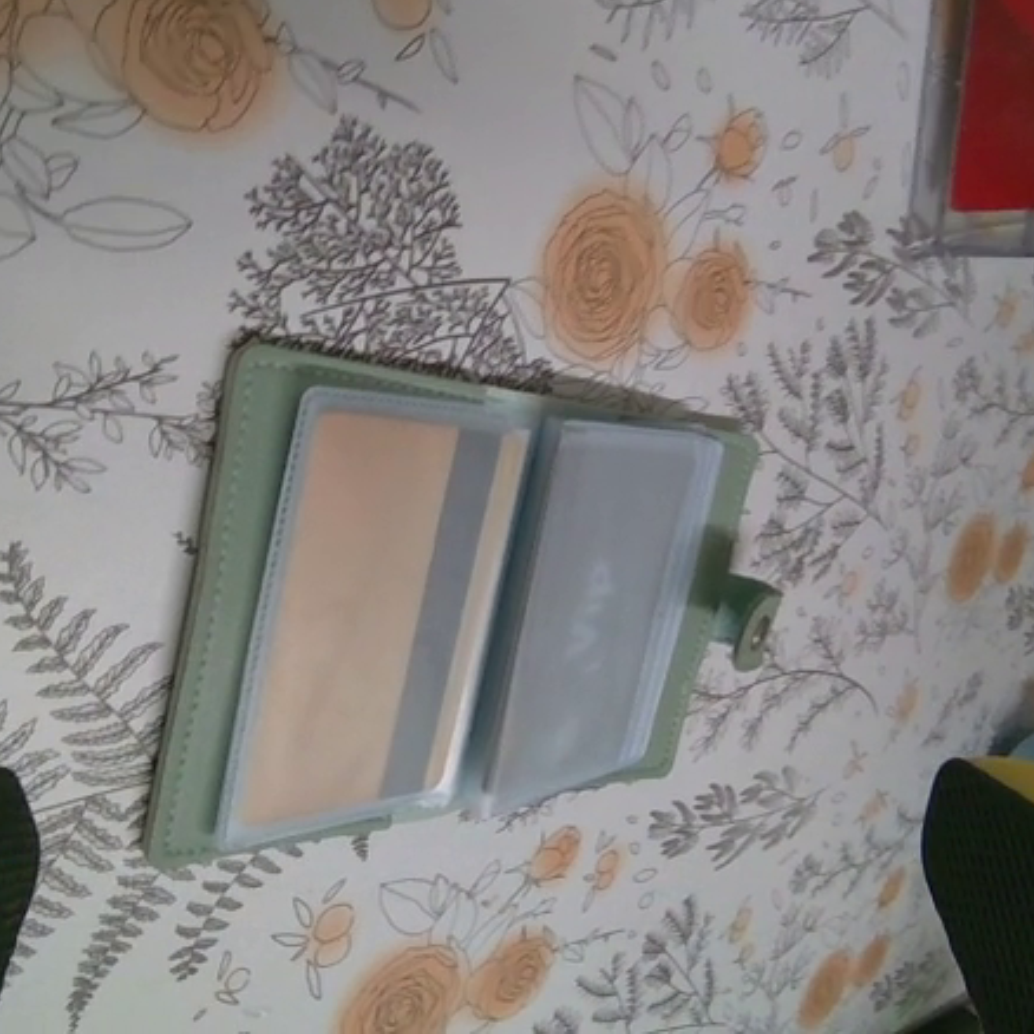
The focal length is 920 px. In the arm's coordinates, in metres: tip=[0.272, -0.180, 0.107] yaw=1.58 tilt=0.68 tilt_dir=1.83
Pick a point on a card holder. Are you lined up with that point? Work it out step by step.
Card holder: pixel (234, 610)
Spot straight below the gripper: (148, 545)
Offset right in the image: about 0.015 m
Offset up in the image: about -0.017 m
Image right, in the arm's axes = (cos(yaw), sin(yaw)) = (cos(1.58), sin(1.58)) = (-0.009, 1.000)
Image up, in the arm's axes = (-sin(yaw), cos(yaw)) = (-1.000, -0.009)
Move = offset right * image right + offset up * image up = 0.015 * (-0.009, 1.000) + (-0.017) * (-1.000, -0.009) = (0.017, 0.015) m
Goal = tip + move = (0.272, -0.180) + (0.017, 0.015) = (0.289, -0.165) m
Distance to move = sqrt(0.017^2 + 0.015^2) = 0.023 m
Lined up (within 0.02 m)? 0.023 >= 0.02, so no
